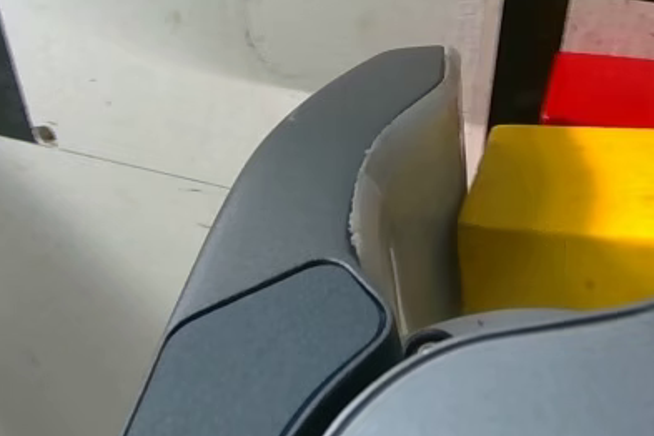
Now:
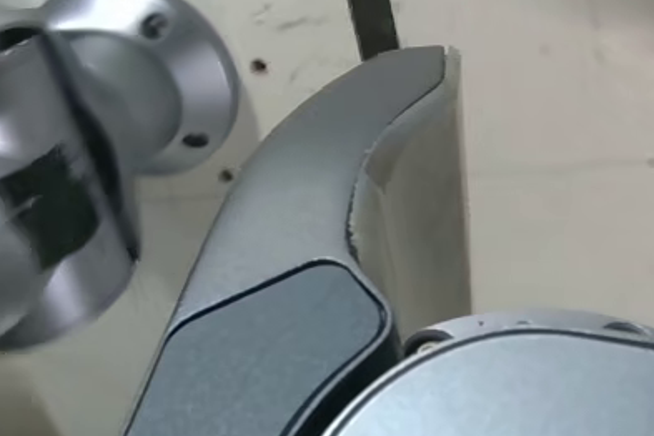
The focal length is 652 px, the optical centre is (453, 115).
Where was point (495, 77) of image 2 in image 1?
[112, 31]
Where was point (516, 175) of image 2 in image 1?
[149, 174]
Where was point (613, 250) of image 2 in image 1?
hidden
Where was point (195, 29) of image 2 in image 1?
out of view
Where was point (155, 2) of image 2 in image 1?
out of view
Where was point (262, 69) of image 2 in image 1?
out of view
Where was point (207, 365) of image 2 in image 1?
on the gripper
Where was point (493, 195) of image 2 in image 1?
[123, 191]
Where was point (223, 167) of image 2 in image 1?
out of view
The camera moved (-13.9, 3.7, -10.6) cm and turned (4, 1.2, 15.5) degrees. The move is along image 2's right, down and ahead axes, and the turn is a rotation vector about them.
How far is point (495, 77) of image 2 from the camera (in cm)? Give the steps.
Same point in image 1: (112, 31)
Lens distortion: small
Corrected for the turn = (112, 31) rotated by (-4, -1.2, -15.5) degrees = (91, 172)
Parallax in x = 91 − 495 = -404 px
Pixels from centre = 91 − 453 = -362 px
Depth = (focal length × move right − pixels from centre × move ahead) / parallax = (652 × (-13.9) − (-362) × (-10.6)) / (-404) = (-9062.8 − 3837.2) / (-404) = -12900 / (-404) = 31.9 cm
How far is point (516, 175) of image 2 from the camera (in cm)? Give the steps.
Same point in image 1: (149, 174)
Lens distortion: small
Corrected for the turn = (149, 174) rotated by (-4, -1.2, -15.5) degrees = (162, 304)
Parallax in x = 162 − 516 = -354 px
Pixels from centre = 162 − 453 = -291 px
Depth = (focal length × move right − pixels from centre × move ahead) / parallax = (652 × (-13.9) − (-291) × (-10.6)) / (-354) = (-9062.8 − 3084.6) / (-354) = -12147.4 / (-354) = 34.3 cm
